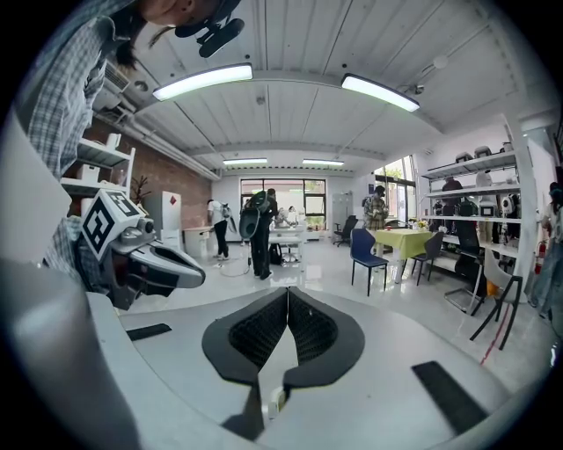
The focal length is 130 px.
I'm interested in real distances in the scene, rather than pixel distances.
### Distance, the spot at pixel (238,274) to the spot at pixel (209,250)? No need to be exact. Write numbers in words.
Two hundred two centimetres

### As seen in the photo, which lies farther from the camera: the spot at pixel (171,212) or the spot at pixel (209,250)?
The spot at pixel (209,250)

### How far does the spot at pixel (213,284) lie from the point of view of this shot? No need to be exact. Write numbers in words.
One hundred eighty-one centimetres

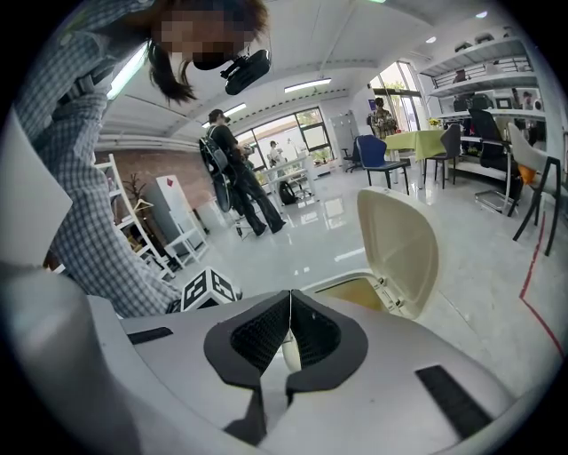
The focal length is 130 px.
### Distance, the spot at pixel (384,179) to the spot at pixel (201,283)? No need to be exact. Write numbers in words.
Three hundred centimetres

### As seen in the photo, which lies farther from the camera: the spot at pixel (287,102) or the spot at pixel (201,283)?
The spot at pixel (287,102)

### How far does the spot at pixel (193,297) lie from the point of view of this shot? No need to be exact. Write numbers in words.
Fifteen centimetres

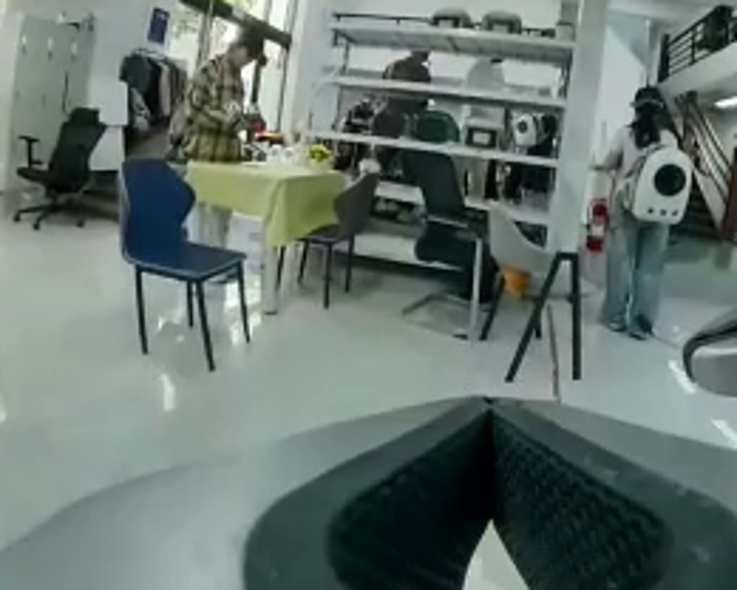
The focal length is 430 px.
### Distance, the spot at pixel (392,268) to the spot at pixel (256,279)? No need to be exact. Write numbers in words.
One hundred six centimetres

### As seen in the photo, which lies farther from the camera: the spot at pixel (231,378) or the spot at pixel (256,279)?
The spot at pixel (256,279)

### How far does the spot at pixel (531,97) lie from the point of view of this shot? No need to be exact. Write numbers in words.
Two hundred fifty-two centimetres

